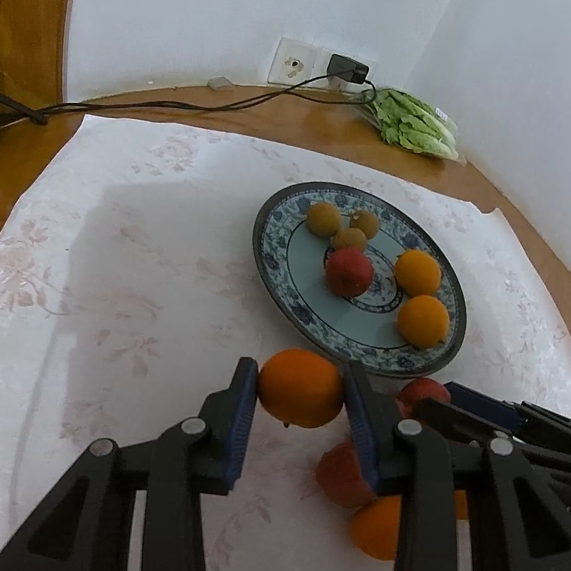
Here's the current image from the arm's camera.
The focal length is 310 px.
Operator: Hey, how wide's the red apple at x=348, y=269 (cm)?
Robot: 3
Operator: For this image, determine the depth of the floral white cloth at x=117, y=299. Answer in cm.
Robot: 15
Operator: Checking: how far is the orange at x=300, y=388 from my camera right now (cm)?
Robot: 10
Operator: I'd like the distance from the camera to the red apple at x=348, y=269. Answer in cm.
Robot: 19
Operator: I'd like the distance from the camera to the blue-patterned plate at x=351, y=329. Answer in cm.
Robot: 19
